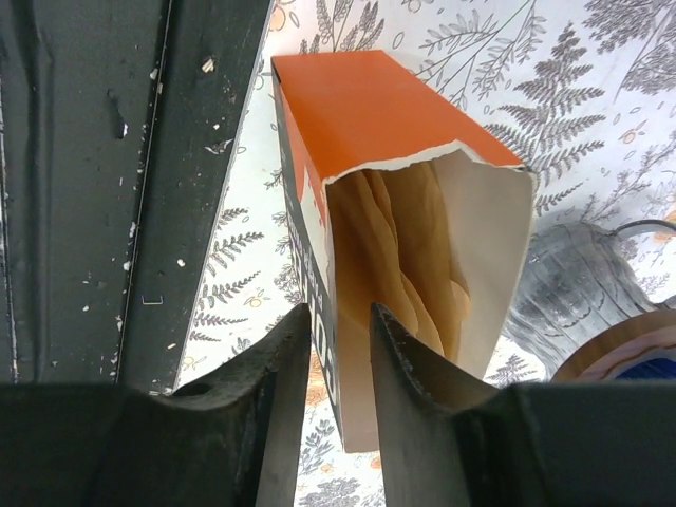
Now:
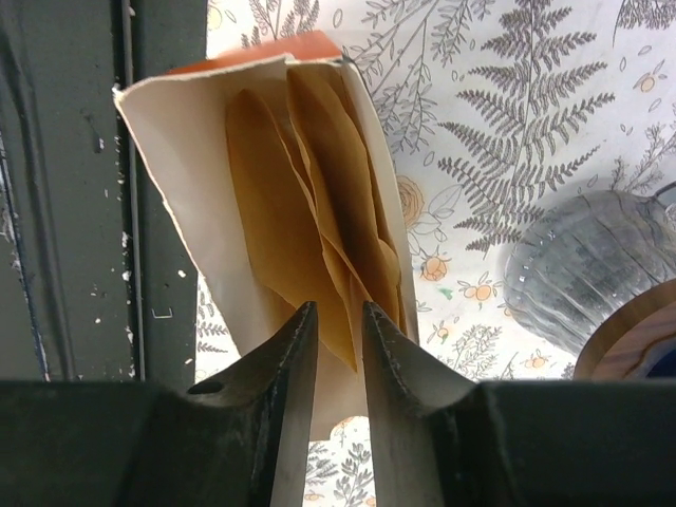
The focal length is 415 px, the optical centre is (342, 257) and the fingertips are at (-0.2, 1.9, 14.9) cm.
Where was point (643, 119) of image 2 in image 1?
[618, 165]
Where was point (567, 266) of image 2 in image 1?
[548, 287]
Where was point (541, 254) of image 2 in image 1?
[527, 273]
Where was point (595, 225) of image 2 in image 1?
[573, 254]
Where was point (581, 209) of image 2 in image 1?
[563, 238]
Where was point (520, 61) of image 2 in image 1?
[541, 105]
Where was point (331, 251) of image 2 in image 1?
[403, 284]
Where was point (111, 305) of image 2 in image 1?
[104, 294]
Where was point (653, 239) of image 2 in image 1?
[616, 270]
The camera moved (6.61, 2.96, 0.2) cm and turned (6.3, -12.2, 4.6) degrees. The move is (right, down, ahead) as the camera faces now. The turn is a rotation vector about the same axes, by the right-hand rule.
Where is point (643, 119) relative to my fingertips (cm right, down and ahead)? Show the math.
Same point in image 1: (618, 165)
Lens distortion: small
Without the rotation = (618, 165) rotated by (-6.3, 12.2, -4.6) degrees = (751, 170)
Parallax in x = 751 - 643 = 108 px
Pixels from centre = 751 - 342 = 409 px
Depth = (focal length * move right - pixels from centre * move ahead) / parallax = (415 * 6.61 - 409 * 0.2) / 108 = (2743.15 - 81.8) / 108 = 2661.35 / 108 = 24.6 cm
Right of the camera ≈ 18.1 cm
Down from the camera ≈ -8.3 cm
From the fingertips = (right, down, depth) - fingertips = (18.1, -8.3, 24.6) - (-0.2, 1.9, 14.9) = (18.3, -10.2, 9.7) cm
Between the fingers? no
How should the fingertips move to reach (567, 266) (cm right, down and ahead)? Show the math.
Same point in image 1: (548, 287)
Lens distortion: small
Without the rotation = (548, 287) rotated by (-6.3, 12.2, -4.6) degrees = (681, 318)
Parallax in x = 681 - 567 = 114 px
Pixels from centre = 681 - 342 = 339 px
Depth = (focal length * move right - pixels from centre * move ahead) / parallax = (415 * 6.61 - 339 * 0.2) / 114 = (2743.15 - 67.8) / 114 = 2675.35 / 114 = 23.5 cm
Right of the camera = (x - centre x) * depth / focal length = (567 - 342) * 23.5 / 415 = 12.7 cm
Down from the camera = (y - centre y) * depth / focal length = (266 - 257) * 23.5 / 415 = 0.5 cm
From the fingertips = (right, down, depth) - fingertips = (12.7, 0.5, 23.5) - (-0.2, 1.9, 14.9) = (12.9, -1.4, 8.6) cm
Between the fingers? no
